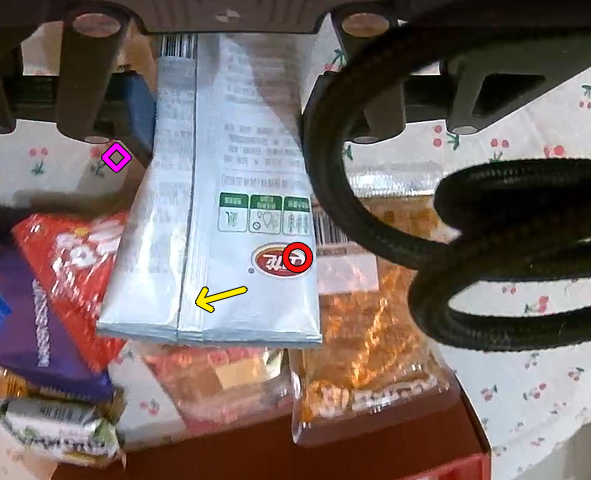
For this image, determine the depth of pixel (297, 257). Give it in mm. ~136 millimetres
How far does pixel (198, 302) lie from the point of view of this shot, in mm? ~128 millimetres
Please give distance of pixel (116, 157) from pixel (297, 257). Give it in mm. ~100 millimetres
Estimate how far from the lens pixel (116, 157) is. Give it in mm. ~184 millimetres
